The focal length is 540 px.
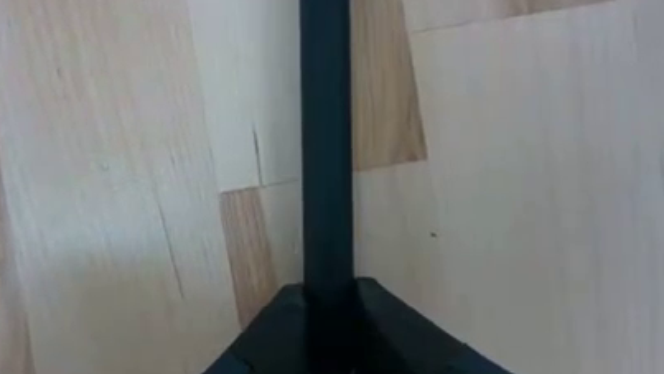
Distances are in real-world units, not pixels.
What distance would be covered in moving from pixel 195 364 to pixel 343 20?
6.5 centimetres

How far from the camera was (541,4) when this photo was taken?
0.311 ft

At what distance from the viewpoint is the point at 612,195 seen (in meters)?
0.095

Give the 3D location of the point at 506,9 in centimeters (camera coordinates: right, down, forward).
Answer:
(2.9, -3.0, 9.4)

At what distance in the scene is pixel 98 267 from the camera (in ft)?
0.283

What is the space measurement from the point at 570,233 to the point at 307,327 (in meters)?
0.047

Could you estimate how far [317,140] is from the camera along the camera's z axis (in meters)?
0.093

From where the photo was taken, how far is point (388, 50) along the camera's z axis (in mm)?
94

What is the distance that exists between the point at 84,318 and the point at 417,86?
69 millimetres

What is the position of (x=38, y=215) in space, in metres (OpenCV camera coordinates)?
(-0.050, 0.005, 0.086)

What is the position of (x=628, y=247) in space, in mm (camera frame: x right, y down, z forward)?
(50, 11, 96)

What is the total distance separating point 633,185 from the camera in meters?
0.096

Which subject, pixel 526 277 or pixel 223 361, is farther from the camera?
pixel 526 277

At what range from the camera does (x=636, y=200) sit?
0.096 m

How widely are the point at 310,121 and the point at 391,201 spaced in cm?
2.0

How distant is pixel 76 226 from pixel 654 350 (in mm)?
102

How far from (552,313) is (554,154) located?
0.089 ft

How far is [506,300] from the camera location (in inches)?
3.70

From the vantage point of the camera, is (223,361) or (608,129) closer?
(223,361)

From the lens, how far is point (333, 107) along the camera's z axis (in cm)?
9.4
